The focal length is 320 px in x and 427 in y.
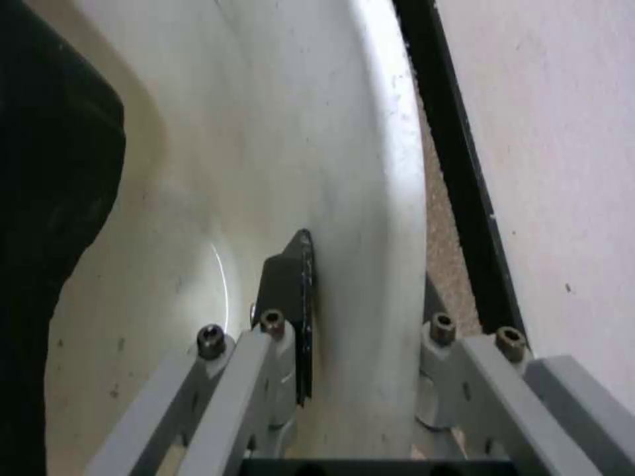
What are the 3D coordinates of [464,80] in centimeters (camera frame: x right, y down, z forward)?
(15.9, -13.1, 34.9)

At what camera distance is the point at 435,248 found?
1.260 feet

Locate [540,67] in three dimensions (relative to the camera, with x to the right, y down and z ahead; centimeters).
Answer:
(18.9, -11.0, 27.1)

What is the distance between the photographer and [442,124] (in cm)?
38.3

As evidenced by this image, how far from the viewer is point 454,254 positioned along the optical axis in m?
0.390

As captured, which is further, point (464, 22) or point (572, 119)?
point (464, 22)

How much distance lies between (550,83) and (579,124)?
35 millimetres

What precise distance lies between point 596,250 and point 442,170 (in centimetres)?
16.9

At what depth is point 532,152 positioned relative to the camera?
0.295 metres

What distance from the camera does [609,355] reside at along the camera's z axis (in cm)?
27.0

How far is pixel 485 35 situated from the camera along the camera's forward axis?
1.031 ft

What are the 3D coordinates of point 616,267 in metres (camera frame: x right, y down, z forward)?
(0.234, 0.017, 0.251)

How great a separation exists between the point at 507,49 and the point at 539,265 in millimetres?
159

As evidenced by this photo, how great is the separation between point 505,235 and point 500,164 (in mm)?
58

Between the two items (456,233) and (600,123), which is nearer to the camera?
(600,123)

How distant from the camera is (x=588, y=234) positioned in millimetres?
264

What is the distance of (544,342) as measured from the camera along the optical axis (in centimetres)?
32.7

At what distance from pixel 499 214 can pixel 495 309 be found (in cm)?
8.3

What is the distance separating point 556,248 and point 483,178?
9.1 cm

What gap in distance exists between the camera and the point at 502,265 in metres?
0.353
